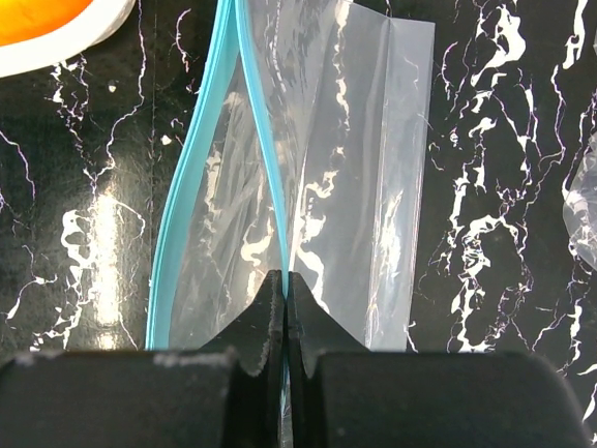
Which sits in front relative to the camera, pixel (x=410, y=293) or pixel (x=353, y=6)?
Pixel (x=353, y=6).

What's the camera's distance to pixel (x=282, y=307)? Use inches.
4.3 inches.

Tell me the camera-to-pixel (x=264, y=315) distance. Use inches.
3.9 inches.

